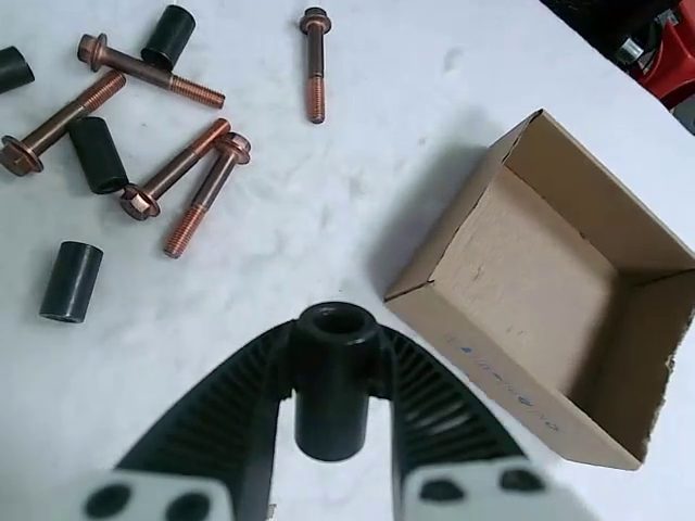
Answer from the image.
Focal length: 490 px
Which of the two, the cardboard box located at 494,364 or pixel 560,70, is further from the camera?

Pixel 560,70.

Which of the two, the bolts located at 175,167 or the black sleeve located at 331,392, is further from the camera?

The bolts.

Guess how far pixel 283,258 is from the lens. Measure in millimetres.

Roughly 265 millimetres.

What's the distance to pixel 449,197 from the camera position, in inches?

Roughly 12 inches.

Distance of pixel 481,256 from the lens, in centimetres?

Roughly 31 centimetres.

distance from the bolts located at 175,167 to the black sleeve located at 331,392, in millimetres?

Roughly 178 millimetres.

